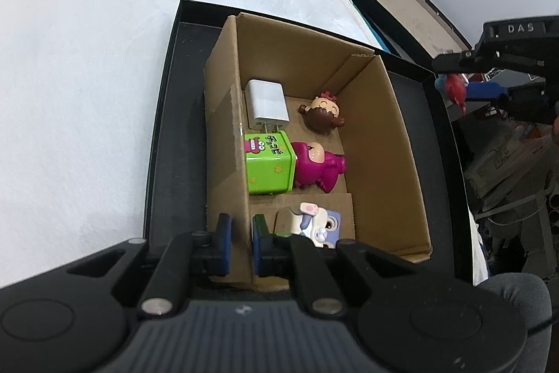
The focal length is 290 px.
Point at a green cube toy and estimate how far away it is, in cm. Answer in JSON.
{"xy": [270, 158], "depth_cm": 21.9}
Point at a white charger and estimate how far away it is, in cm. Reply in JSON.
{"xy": [266, 106], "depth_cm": 27.4}
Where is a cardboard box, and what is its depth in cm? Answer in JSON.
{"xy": [379, 195], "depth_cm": 24.9}
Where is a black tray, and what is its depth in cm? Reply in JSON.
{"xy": [177, 170], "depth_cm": 25.4}
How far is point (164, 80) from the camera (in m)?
0.264
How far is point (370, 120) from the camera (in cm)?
26.3
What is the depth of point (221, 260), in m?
0.095
